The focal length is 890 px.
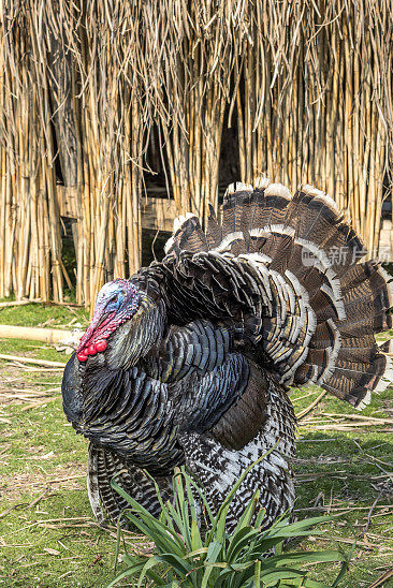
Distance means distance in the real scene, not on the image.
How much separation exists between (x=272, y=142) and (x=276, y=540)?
2905 mm

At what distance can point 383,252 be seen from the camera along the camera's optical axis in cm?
516

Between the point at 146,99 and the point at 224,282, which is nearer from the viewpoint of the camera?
the point at 224,282

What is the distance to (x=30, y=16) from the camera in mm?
4963

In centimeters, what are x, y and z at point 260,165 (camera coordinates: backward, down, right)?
(-510, -74, 37)

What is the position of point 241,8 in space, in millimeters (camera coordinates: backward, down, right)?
(-4525, -1476, 230)

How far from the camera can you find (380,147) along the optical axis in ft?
16.0

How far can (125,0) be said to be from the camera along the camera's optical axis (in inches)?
186

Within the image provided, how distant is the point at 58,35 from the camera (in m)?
4.95

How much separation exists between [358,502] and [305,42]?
8.51 ft

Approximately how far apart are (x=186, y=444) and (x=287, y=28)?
2.74 metres

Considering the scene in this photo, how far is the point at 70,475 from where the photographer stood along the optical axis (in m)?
3.63

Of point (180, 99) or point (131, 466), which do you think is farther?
point (180, 99)

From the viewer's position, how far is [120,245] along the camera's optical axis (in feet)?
17.2

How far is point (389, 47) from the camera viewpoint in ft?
15.4

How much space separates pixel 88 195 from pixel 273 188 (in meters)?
2.24

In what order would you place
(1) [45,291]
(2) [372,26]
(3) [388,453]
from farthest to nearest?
(1) [45,291]
(2) [372,26]
(3) [388,453]

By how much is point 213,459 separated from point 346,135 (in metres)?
2.63

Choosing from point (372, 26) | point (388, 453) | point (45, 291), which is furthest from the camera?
point (45, 291)

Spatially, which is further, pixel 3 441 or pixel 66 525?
pixel 3 441

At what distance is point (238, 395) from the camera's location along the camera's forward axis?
297 centimetres

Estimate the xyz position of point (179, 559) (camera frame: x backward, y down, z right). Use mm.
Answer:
(-2509, 740, -47)

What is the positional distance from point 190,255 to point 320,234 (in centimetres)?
50
